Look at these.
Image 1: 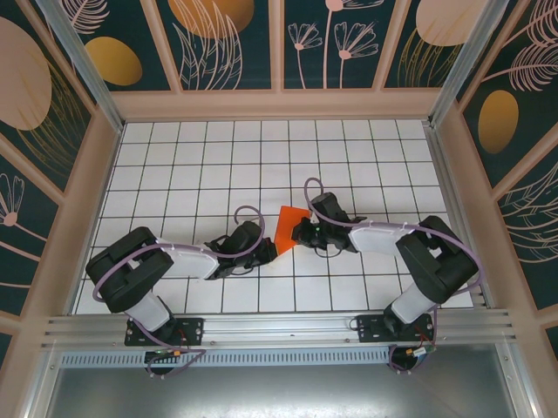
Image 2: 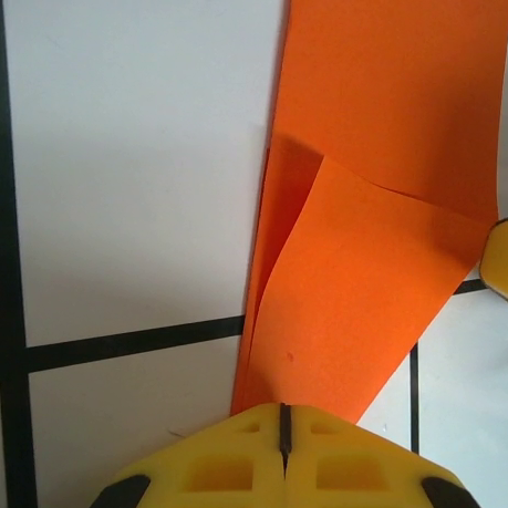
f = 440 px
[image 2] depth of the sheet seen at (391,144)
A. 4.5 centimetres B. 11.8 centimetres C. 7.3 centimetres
B
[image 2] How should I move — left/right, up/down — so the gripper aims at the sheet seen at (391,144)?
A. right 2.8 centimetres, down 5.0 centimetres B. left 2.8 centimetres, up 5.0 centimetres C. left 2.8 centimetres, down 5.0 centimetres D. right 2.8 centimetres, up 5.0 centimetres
D
